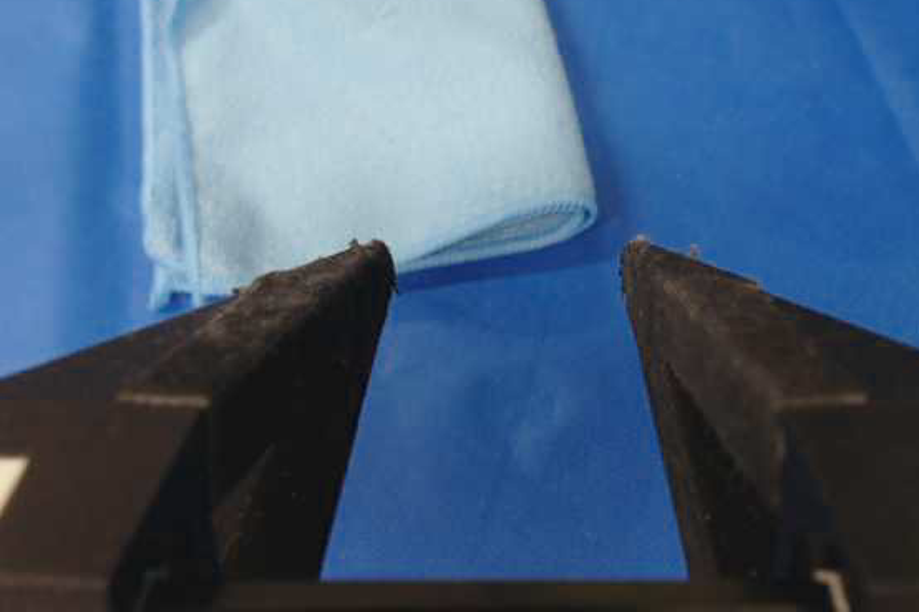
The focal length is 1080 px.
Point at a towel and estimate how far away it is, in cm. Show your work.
Pixel: (355, 82)
Opposite edges: (144, 129), (563, 68)
Apparent size = sqrt((563 - 144)**2 + (129 - 68)**2) = 423 px
True size ~ 15.0 cm
Distance = focal length * true size / apparent size = 1080 * 15.0 / 423 = 38.3 cm
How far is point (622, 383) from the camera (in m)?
0.335
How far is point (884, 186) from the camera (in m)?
0.374
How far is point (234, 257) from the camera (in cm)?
34.7
